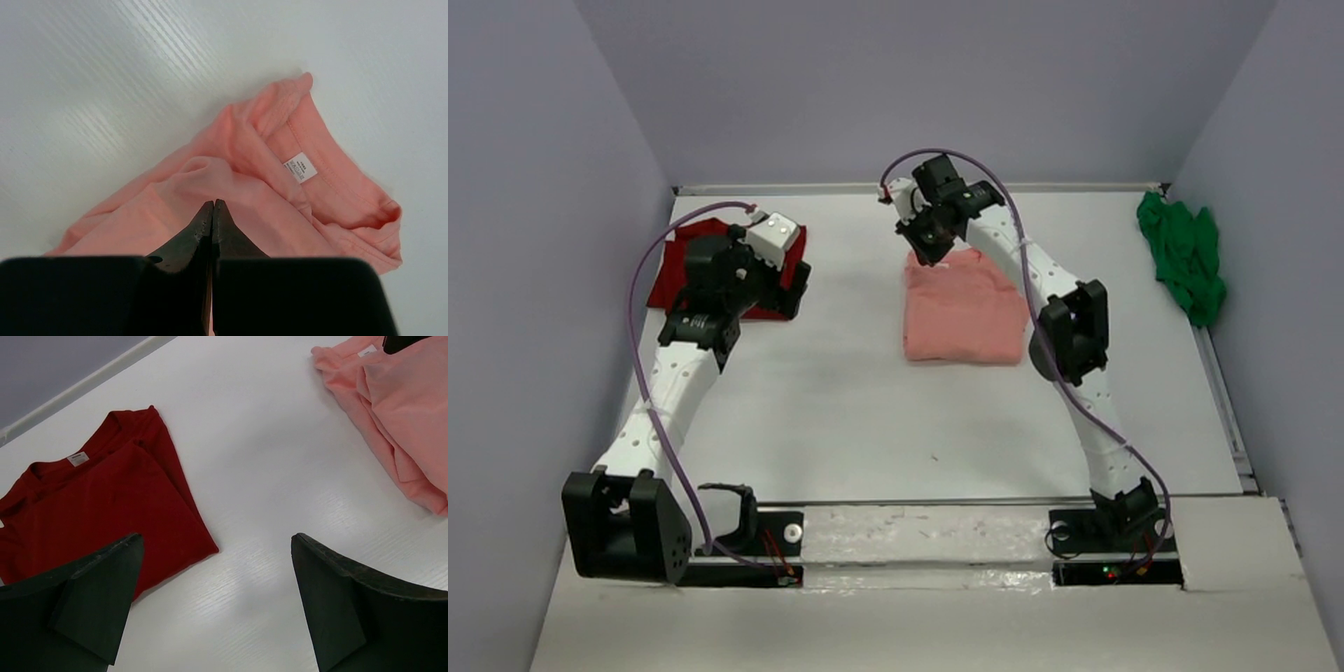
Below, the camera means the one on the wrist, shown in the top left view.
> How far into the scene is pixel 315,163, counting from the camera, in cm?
23.0 cm
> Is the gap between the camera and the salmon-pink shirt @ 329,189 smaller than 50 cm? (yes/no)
yes
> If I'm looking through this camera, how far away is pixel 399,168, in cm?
23.9 cm
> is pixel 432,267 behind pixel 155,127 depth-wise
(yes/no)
yes
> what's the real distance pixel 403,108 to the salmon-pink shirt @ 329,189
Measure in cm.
8.9 cm
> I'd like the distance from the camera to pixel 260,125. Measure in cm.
19.8 cm
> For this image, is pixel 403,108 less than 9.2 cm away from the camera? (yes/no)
no
